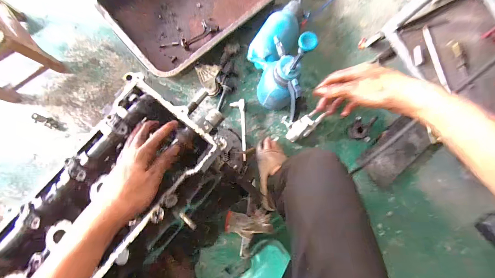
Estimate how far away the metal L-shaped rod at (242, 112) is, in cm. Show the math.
Endpoints: (231, 102), (246, 161)
True span ~ 23.1 cm
Apparent span = sqrt((246 - 231)**2 + (161 - 102)**2) = 61 px
Focal length ~ 230 px
Depth = focal length * true span / apparent span = 230 * 23.1 / 61 = 87.1 cm
